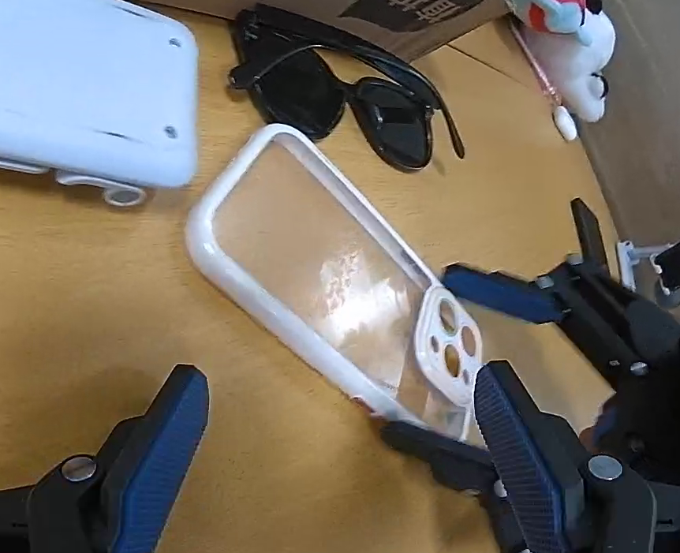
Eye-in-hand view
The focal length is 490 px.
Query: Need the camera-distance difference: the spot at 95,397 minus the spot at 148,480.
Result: Along the optical axis, the spot at 95,397 lies beyond the spot at 148,480 by 35 millimetres.
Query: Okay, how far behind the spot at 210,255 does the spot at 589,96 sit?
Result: Subtracting the depth of the spot at 210,255 from that of the spot at 589,96 gives 468 millimetres.
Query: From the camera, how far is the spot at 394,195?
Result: The spot at 394,195 has a depth from the camera of 246 millimetres.
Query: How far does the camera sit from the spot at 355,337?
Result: The estimated depth of the spot at 355,337 from the camera is 189 millimetres.
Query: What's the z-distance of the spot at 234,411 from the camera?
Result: From the viewpoint of this photo, the spot at 234,411 is 144 millimetres away.
